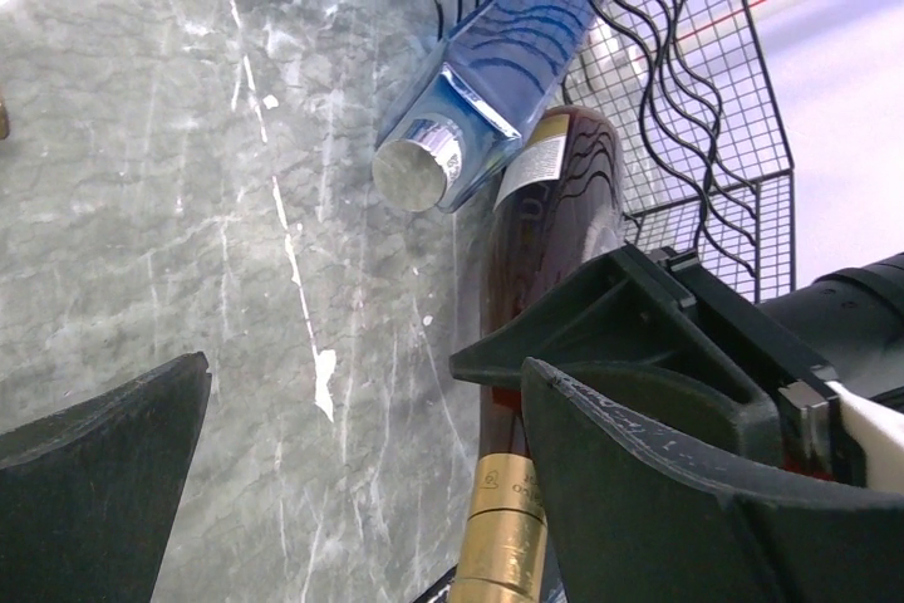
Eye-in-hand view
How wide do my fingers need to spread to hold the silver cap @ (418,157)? 0.029 m
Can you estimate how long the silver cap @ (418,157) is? 0.042 m
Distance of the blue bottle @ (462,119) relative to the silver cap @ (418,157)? 0.031 m
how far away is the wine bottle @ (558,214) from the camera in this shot 0.283 m
